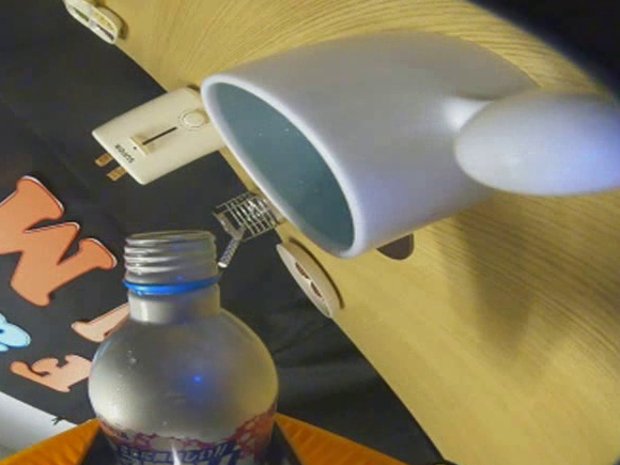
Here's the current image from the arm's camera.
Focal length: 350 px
Input: how far between the spot at (x=59, y=127) and the spot at (x=217, y=327)
Report lengths in mm. Format: JSON
Output: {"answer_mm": 745}
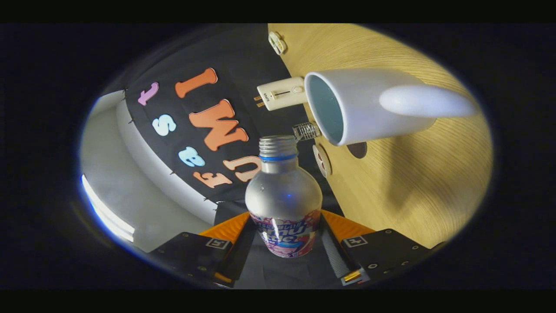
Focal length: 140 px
Input: how far between the spot at (x=391, y=164) and the spot at (x=230, y=192)
Report lengths in mm. Format: JSON
Output: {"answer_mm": 1504}
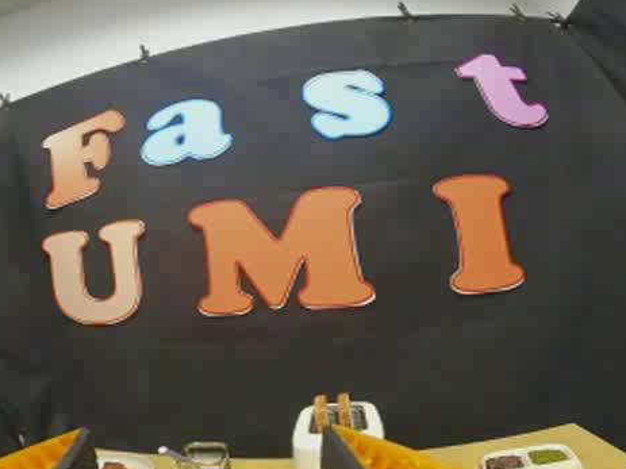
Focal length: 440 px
Input: how far between the spot at (x=104, y=260) and the spot at (x=41, y=346)
Report lengths in mm. Format: JSON
Output: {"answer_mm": 395}
